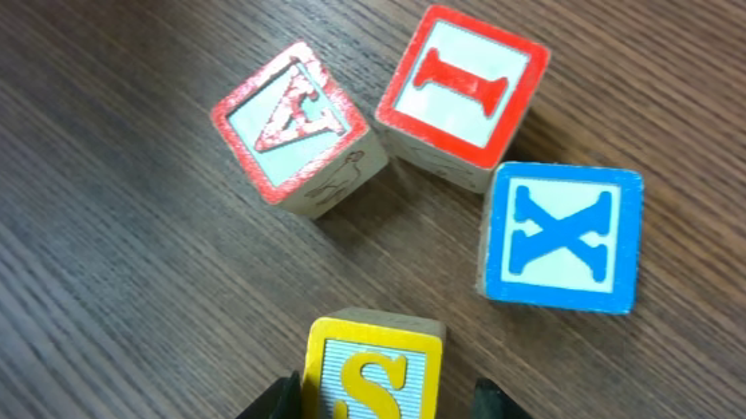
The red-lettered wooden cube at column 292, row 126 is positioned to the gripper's left.
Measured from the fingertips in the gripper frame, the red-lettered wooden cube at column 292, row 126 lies 0.022 m to the left, 0.053 m up and 0.032 m forward.
